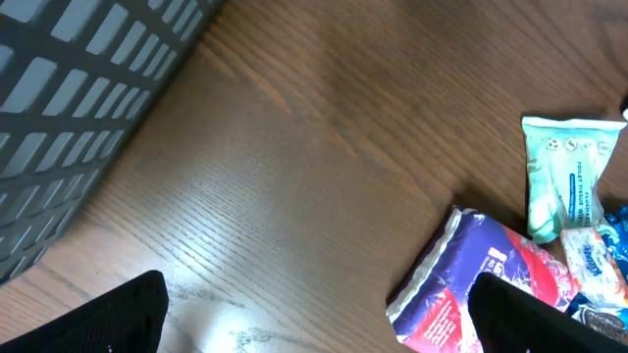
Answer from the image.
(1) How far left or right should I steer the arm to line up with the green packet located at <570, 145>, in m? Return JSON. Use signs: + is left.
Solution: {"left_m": -0.235}
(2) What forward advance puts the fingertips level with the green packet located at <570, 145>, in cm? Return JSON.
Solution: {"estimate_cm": 20.5}
